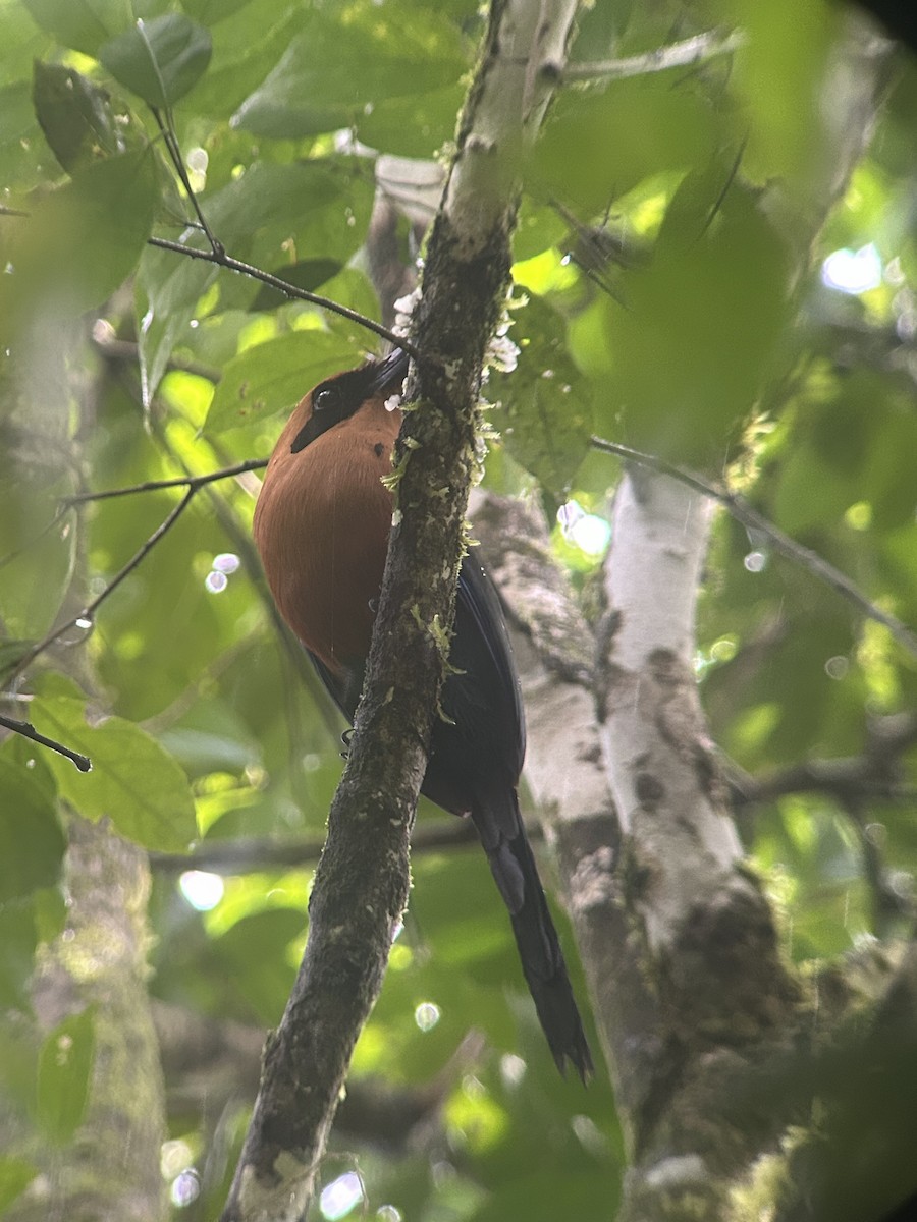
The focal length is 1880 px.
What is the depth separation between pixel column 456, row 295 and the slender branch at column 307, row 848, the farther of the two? about 57.0 cm
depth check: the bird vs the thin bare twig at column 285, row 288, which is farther the bird
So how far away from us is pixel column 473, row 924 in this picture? about 121.2 cm
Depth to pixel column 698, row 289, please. about 58.4 cm
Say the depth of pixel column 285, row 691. about 145.5 cm
